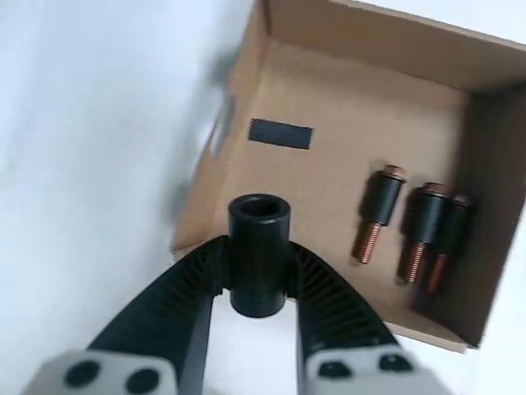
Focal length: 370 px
Query: Could you tell me how long the black strip at x=269, y=132 is in the real world?
Result: about 5 centimeters
Query: what is distance of the black strip at x=269, y=132 to the camera
Result: about 28 centimeters
Query: Would a 3.5 centimeters slot accommodate the black strip at x=269, y=132 widthwise? Yes or no?
Result: yes
